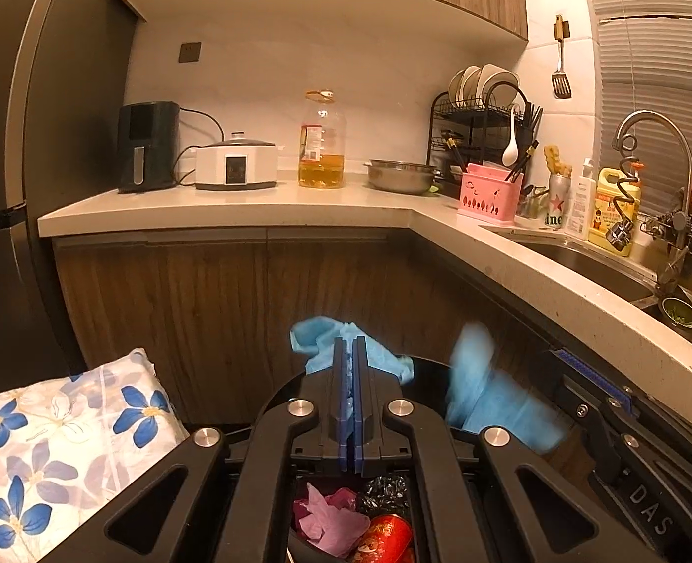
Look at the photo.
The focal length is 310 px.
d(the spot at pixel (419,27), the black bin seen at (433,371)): 131.4 cm
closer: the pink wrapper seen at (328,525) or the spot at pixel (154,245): the pink wrapper seen at (328,525)
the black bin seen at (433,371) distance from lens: 30.2 cm
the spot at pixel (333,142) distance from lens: 93.8 cm
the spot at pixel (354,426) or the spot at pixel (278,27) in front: the spot at pixel (354,426)
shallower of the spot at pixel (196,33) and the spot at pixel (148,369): the spot at pixel (148,369)
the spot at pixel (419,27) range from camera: 92.0 cm
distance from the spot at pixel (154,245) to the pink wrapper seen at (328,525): 64.6 cm
